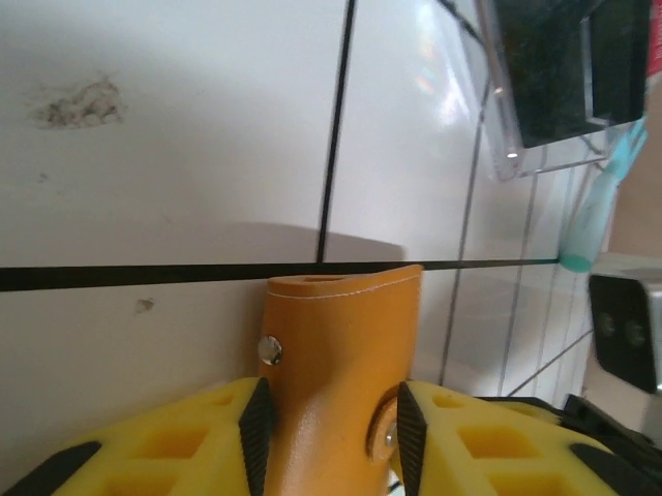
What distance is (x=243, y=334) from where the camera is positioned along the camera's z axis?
4.09 inches

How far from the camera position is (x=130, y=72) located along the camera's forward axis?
0.075 metres

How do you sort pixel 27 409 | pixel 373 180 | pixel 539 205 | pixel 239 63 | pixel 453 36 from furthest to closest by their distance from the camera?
pixel 539 205, pixel 453 36, pixel 373 180, pixel 239 63, pixel 27 409

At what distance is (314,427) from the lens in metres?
0.098

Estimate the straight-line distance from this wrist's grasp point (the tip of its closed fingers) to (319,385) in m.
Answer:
0.005

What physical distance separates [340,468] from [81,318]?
7.5 centimetres

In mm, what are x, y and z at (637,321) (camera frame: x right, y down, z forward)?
(111, 26, 146)

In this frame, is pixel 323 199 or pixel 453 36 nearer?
pixel 323 199

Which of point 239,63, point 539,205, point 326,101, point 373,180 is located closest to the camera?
point 239,63

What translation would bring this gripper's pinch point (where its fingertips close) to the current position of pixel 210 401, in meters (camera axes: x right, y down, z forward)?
(-0.024, -0.005, -0.015)

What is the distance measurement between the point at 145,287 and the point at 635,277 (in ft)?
0.534

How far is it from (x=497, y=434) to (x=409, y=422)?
1.8 centimetres

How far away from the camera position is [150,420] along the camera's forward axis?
0.237 feet

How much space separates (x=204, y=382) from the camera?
0.319 feet

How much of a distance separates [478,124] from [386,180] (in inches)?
3.05

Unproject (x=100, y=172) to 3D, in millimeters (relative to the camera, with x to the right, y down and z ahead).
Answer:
(-41, -14, 73)

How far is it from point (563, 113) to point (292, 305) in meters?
0.167

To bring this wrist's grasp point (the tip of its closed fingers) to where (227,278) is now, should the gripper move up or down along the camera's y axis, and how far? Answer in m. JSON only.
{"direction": "up", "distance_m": 0.028}

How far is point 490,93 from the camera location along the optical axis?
19.3 cm

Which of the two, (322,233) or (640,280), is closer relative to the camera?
(322,233)

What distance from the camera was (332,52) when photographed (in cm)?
11.2

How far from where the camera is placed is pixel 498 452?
0.237 ft

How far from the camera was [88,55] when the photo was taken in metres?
0.069

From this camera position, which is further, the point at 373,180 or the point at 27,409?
the point at 373,180

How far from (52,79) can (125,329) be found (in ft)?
0.152

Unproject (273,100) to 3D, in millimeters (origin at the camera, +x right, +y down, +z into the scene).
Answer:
(-14, -37, 100)

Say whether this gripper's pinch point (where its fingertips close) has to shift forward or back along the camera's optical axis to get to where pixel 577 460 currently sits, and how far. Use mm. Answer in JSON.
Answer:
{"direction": "back", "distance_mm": 34}
